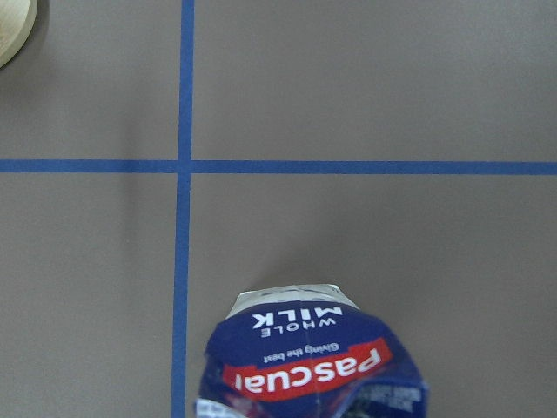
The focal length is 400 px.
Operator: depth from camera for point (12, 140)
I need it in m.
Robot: 0.317 m
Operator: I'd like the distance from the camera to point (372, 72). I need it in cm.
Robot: 33.3 cm
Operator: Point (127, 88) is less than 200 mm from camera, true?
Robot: no
